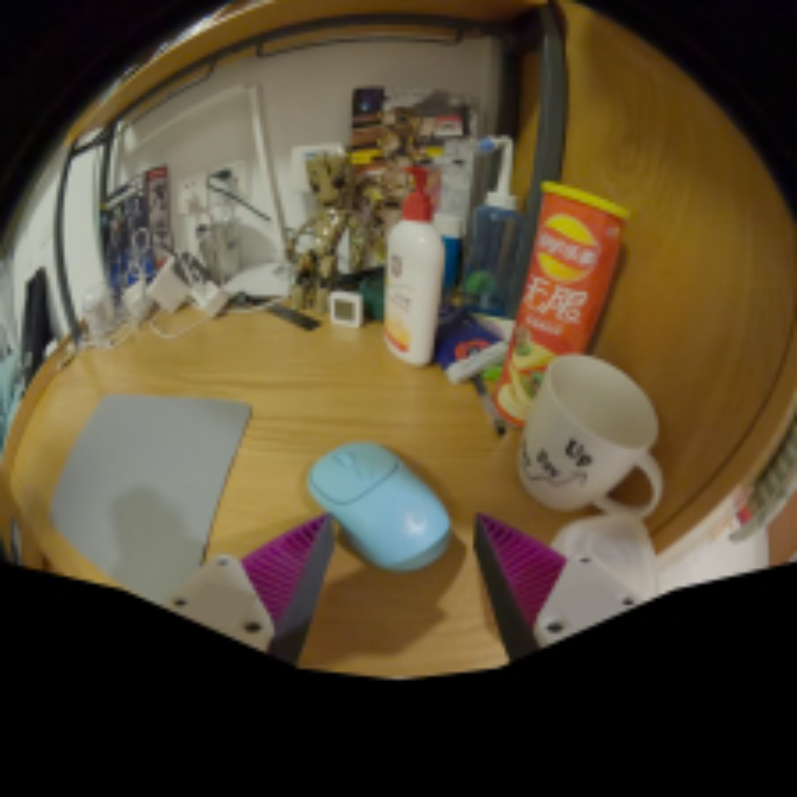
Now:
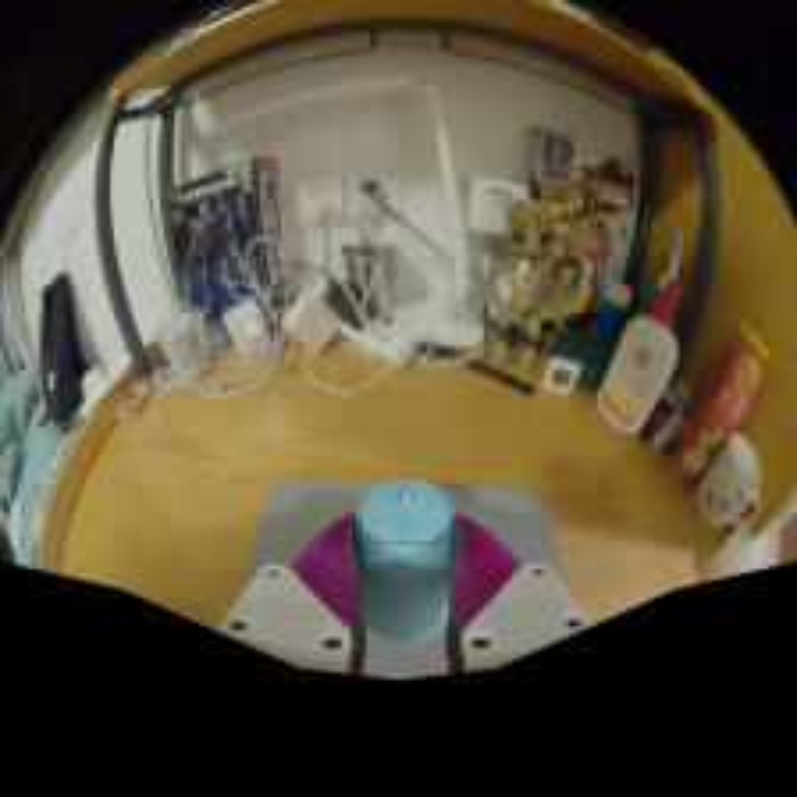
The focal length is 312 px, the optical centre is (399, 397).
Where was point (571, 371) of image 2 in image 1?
[351, 303]
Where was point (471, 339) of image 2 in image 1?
[282, 288]
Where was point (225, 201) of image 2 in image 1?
[130, 204]
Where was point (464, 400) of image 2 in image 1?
[244, 335]
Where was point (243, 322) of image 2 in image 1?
[132, 293]
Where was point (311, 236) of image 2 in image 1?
[187, 221]
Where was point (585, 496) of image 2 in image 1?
[300, 416]
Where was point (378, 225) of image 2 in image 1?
[231, 205]
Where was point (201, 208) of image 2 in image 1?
[116, 212]
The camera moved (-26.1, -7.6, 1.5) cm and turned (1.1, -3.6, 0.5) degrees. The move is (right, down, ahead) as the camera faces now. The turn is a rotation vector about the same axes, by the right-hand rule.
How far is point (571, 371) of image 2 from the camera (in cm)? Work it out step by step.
Match in image 1: (351, 303)
Lens distortion: too large to triangulate
Depth ≈ 36.4 cm
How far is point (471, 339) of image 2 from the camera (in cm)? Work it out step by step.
Match in image 1: (282, 288)
Lens distortion: too large to triangulate
Depth ≈ 44.0 cm
